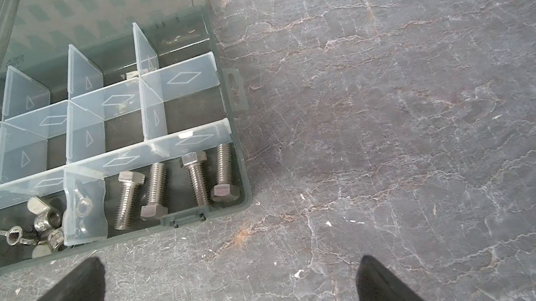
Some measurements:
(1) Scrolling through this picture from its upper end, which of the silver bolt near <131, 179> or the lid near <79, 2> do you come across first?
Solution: the lid
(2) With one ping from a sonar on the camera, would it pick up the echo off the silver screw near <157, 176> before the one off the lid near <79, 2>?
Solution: yes
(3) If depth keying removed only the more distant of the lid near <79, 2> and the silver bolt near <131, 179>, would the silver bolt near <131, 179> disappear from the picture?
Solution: no
